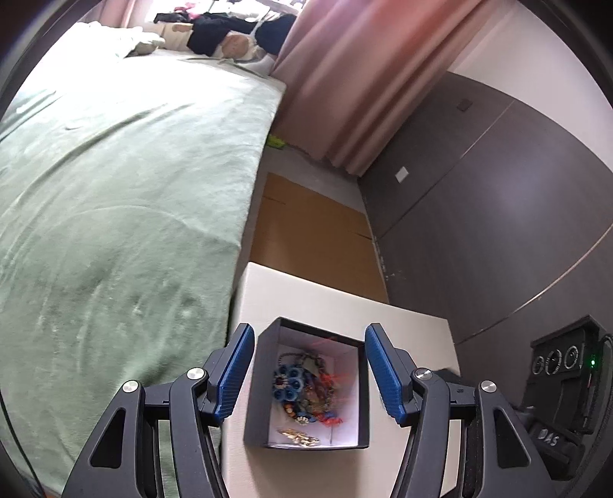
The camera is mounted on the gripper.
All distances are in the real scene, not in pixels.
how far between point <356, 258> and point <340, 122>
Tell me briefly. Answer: Going straight from point <356, 258> to point <340, 122> covers 88.3 cm.
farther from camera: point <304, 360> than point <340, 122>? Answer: no
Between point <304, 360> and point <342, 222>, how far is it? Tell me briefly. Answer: Straight-line distance, point <342, 222> to point <304, 360>: 114.7 cm.
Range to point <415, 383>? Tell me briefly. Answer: The distance from the camera to point <415, 383> is 7.3 cm.
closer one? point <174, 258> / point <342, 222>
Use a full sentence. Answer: Point <174, 258> and point <342, 222> differ in depth, and the closer of them is point <174, 258>.
